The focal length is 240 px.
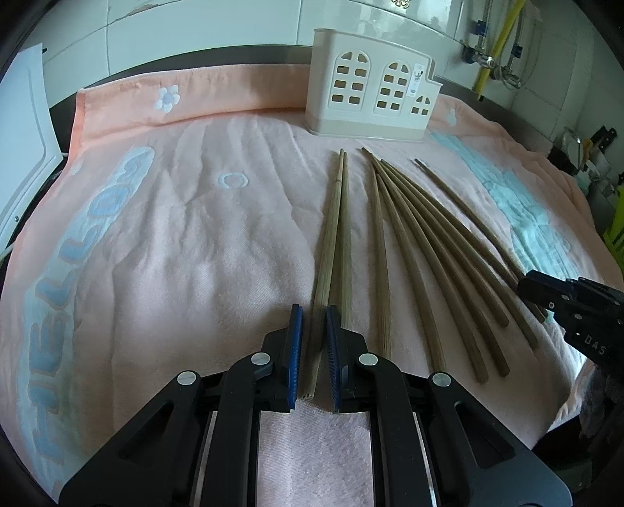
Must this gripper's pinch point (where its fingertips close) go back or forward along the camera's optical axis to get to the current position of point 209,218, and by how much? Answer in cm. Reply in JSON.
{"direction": "forward", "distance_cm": 3.3}

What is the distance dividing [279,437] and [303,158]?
233mm

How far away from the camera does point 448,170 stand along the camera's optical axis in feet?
0.905

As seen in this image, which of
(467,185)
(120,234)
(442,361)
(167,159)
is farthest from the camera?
(467,185)

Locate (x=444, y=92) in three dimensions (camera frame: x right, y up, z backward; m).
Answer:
(0.280, 0.345, -0.377)

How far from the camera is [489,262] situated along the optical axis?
0.568 ft

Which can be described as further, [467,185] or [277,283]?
[467,185]

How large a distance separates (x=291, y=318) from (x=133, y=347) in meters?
0.092

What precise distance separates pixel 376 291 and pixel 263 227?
0.285 feet

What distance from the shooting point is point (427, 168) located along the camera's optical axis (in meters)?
0.256

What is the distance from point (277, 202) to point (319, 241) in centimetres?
4.9

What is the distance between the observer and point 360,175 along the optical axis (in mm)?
225

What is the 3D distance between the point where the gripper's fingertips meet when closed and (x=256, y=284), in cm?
3.7

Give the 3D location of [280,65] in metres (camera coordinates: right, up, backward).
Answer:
(-0.051, 0.283, -0.281)

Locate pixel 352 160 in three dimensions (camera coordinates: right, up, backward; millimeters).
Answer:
(41, 100, -244)

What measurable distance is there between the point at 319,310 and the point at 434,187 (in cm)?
20.0

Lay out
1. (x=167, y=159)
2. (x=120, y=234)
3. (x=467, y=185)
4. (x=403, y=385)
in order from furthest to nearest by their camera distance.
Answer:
1. (x=467, y=185)
2. (x=167, y=159)
3. (x=120, y=234)
4. (x=403, y=385)

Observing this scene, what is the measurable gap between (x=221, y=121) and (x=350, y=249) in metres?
0.273

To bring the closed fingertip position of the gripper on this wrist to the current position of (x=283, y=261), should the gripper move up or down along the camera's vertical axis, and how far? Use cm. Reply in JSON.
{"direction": "up", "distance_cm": 2.9}

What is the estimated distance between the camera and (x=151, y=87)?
0.234 metres

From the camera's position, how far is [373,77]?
0.754ft

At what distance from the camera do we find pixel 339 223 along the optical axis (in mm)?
175

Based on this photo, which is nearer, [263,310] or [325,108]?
[263,310]

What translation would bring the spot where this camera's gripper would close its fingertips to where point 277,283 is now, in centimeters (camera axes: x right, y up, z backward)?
(-2.1, 1.7, -0.6)

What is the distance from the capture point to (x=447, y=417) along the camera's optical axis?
1.80 inches

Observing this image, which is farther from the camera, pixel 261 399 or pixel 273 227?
pixel 273 227

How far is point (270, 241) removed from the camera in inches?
6.14
